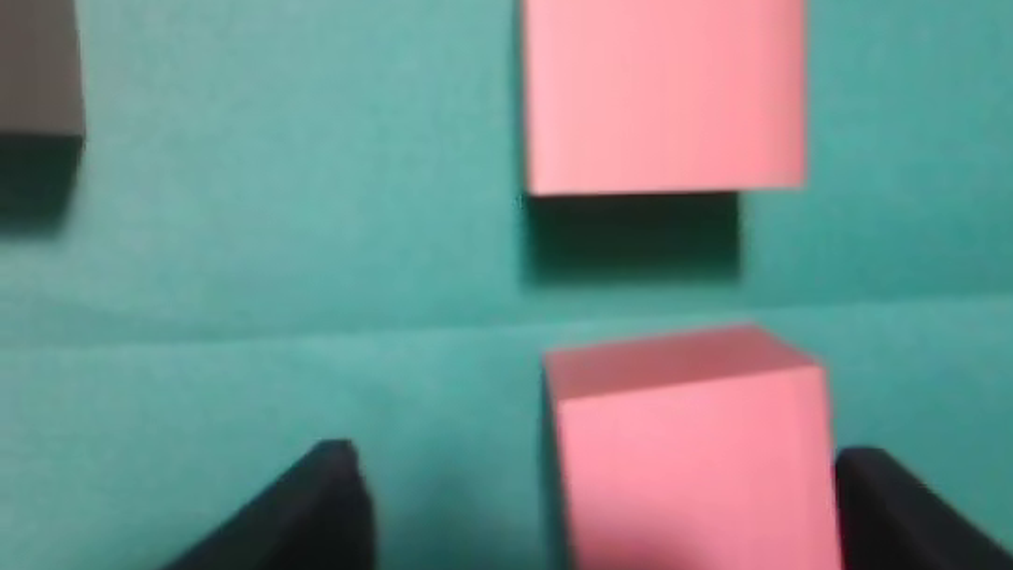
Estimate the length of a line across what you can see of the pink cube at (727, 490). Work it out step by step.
True size ~ 2.9 cm
Edges: (567, 512), (832, 476)
Apparent size = sqrt((832 - 567)**2 + (512 - 476)**2) = 267 px
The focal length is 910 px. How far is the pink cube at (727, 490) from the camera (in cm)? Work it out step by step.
Depth = focal length * true size / apparent size = 910 * 2.9 / 267 = 9.9 cm
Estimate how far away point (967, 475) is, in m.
0.133
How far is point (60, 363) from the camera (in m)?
0.119
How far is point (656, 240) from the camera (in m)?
0.125
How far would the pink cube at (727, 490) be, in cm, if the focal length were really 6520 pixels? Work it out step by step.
Depth = focal length * true size / apparent size = 6520 * 2.9 / 267 = 70.8 cm
